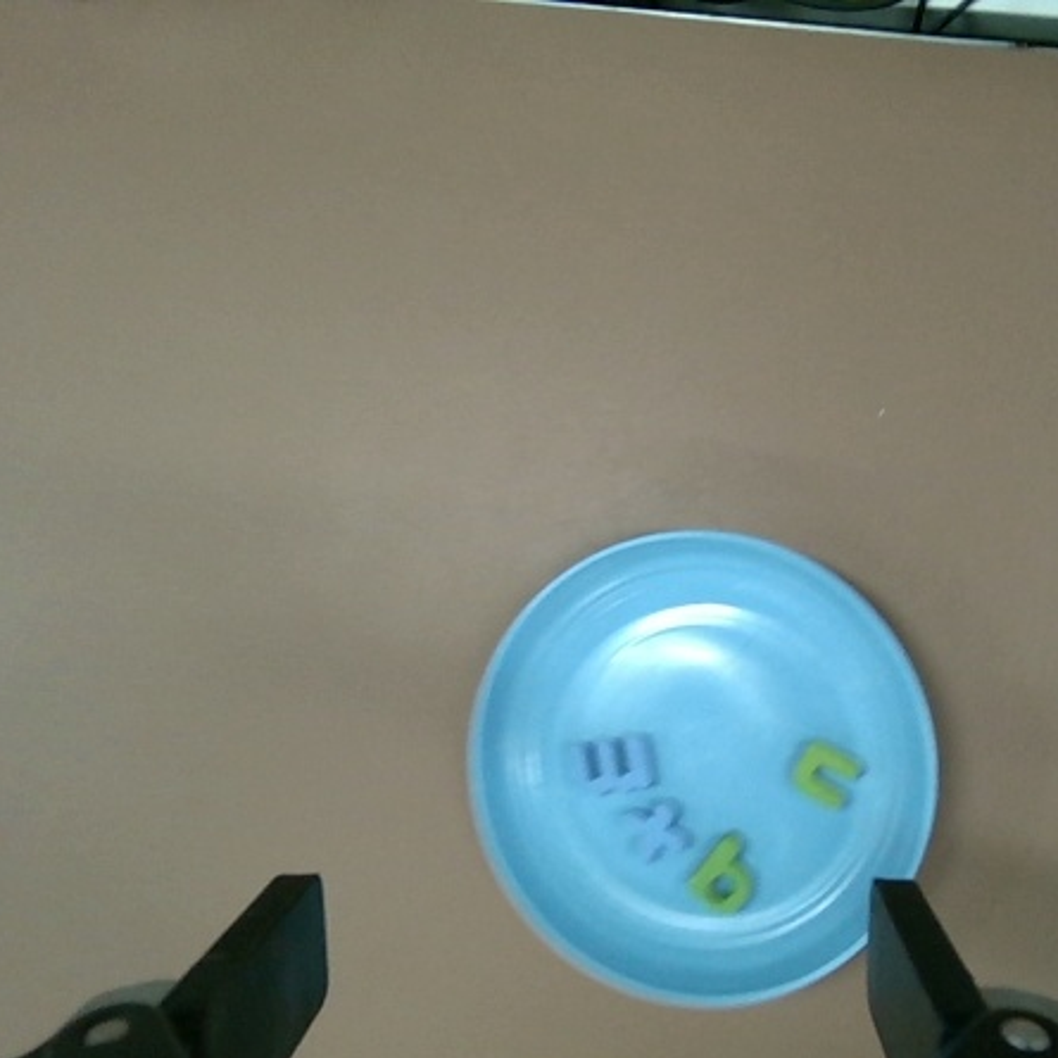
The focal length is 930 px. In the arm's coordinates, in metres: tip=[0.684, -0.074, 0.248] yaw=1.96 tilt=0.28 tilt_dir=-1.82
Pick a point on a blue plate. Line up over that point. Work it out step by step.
Blue plate: at (702, 759)
Going straight down, the gripper lands at: (759, 764)
Gap right in the image ≈ -0.025 m
Gap up in the image ≈ 0.003 m
Image right, in the arm's axes = (cos(yaw), sin(yaw)) = (cos(1.96), sin(1.96)) = (-0.379, 0.925)
Image up, in the arm's axes = (-sin(yaw), cos(yaw)) = (-0.925, -0.379)
Move = gap right × image right + gap up × image up = -0.025 × (-0.379, 0.925) + 0.003 × (-0.925, -0.379) = (0.007, -0.024) m
Target = tip + move = (0.684, -0.074) + (0.007, -0.024) = (0.691, -0.098) m
Distance to move = √(0.007² + (-0.024)²) = 0.025 m
Lined up before moving (within 0.02 m)? 0.025 ≥ 0.02, so no
